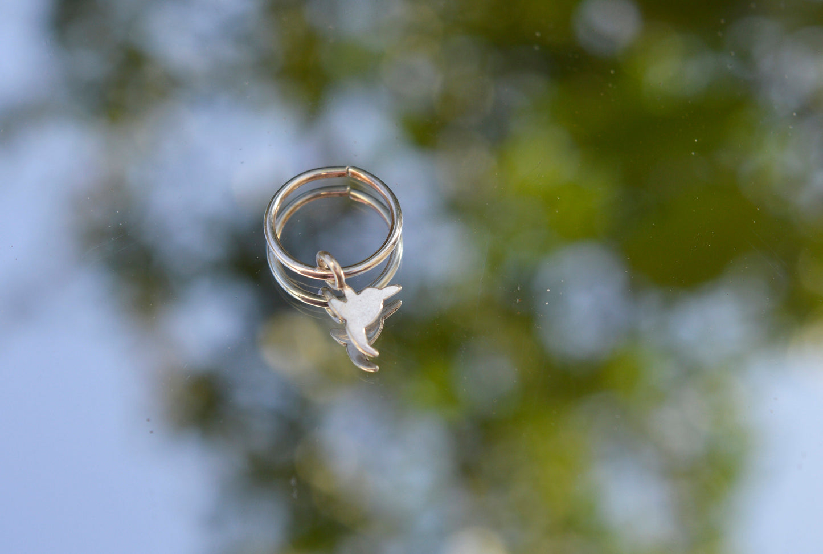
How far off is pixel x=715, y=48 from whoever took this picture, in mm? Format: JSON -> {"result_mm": 114}
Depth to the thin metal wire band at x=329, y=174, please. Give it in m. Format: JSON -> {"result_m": 0.100}
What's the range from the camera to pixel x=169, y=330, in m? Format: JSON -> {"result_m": 0.095}
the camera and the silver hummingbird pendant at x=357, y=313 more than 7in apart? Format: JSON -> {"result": false}
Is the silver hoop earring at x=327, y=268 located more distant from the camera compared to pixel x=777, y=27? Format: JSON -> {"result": false}
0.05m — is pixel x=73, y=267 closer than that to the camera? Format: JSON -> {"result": false}
